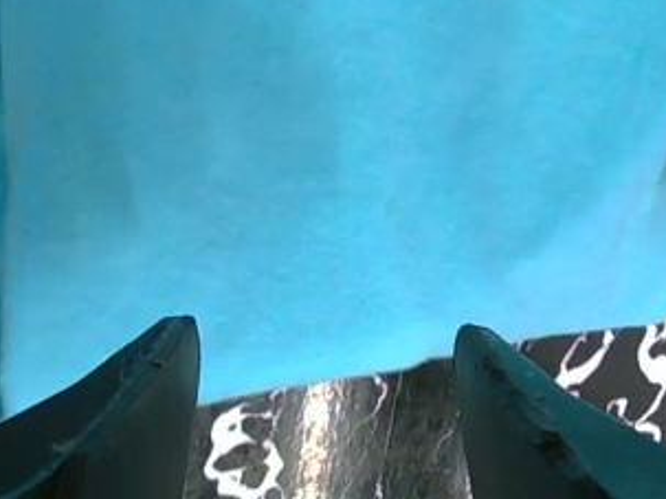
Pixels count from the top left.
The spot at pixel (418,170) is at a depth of 20 cm.
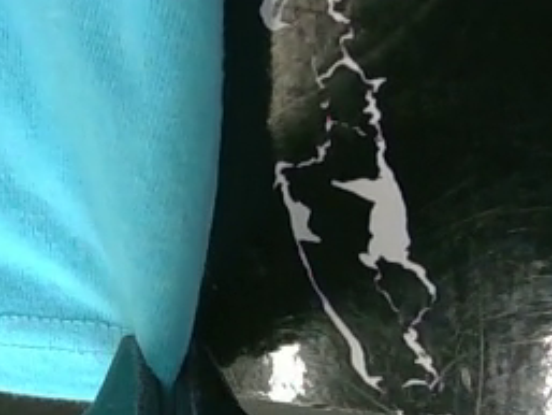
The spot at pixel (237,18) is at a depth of 11 cm.
